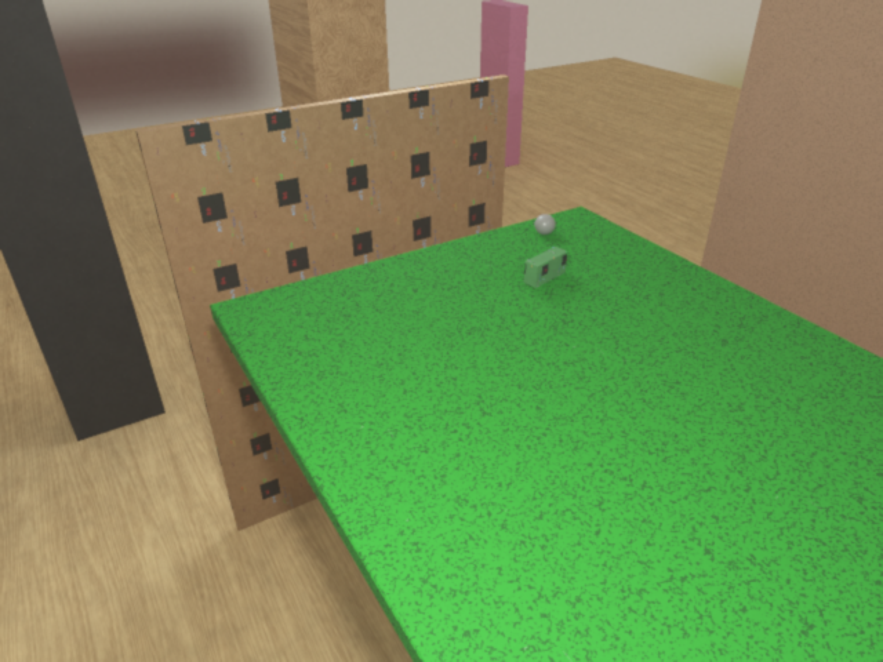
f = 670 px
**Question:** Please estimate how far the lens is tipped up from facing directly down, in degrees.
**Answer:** 57

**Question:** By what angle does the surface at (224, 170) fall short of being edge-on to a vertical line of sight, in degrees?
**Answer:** 0

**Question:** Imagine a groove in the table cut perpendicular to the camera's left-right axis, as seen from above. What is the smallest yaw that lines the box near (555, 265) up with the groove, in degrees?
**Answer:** 47

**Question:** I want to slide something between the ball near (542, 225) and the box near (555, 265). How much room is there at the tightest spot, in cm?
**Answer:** 12.1

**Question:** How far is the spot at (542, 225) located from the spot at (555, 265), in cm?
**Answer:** 16.4

